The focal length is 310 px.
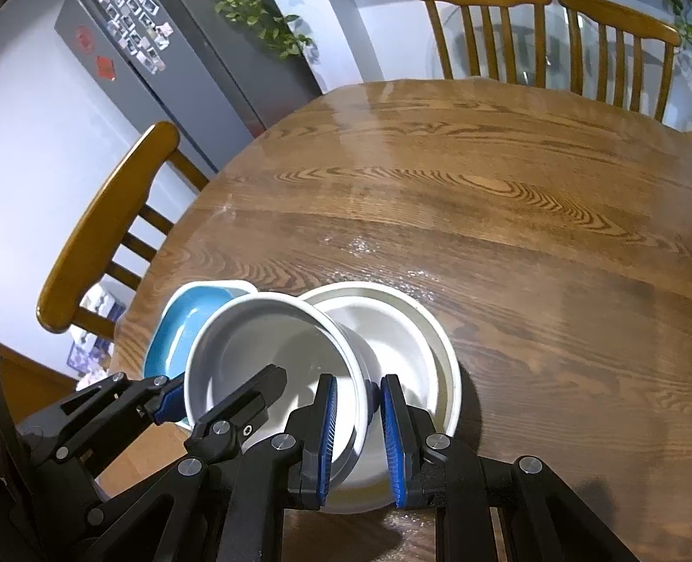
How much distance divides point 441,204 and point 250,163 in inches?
12.98

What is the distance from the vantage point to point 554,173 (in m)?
0.26

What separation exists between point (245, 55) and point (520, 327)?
1266 mm

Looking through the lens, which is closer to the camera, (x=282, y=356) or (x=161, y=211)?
(x=282, y=356)

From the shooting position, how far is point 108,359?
1280mm

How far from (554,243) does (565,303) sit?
58 mm

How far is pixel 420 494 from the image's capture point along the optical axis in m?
0.06

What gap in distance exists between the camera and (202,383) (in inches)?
4.88

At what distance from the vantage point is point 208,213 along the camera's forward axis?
1.417ft

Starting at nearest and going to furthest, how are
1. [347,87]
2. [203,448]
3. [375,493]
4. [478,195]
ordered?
[203,448], [375,493], [478,195], [347,87]

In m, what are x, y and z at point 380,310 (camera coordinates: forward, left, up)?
(0.182, -0.021, -0.017)

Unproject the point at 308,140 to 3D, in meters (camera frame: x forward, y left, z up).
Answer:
(0.436, 0.058, 0.216)

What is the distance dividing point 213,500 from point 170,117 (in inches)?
61.18

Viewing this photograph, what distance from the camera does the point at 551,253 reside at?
21.9 cm

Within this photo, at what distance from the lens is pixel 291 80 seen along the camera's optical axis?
114.8 centimetres

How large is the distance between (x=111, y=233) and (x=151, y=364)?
334 millimetres

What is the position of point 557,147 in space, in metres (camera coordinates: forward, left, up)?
(0.272, -0.243, 0.161)

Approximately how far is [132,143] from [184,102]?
639 millimetres

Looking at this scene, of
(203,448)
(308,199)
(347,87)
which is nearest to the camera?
(203,448)

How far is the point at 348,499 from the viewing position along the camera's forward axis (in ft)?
0.43

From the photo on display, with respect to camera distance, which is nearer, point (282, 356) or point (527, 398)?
point (282, 356)

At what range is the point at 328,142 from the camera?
0.41 m

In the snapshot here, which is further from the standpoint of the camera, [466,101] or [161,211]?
[161,211]
